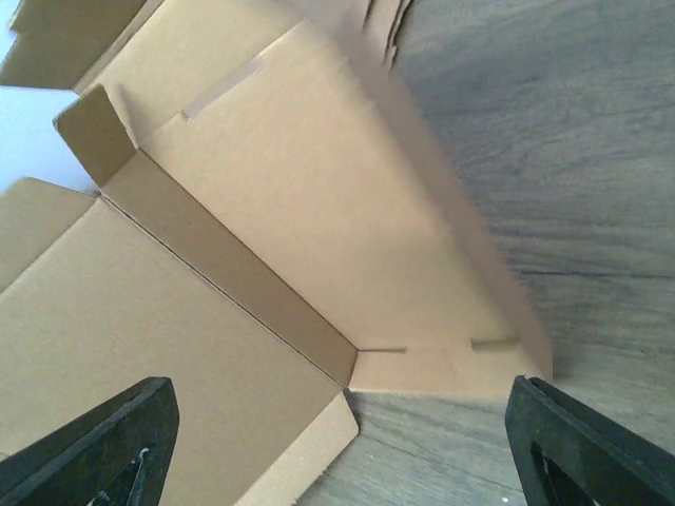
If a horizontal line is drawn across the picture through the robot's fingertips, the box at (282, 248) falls above it.
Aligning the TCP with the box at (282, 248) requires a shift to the left.
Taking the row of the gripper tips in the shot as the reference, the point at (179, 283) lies above it.
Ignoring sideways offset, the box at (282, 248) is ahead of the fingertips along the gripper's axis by 5.2in.
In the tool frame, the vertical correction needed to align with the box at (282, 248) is 0.8in down.
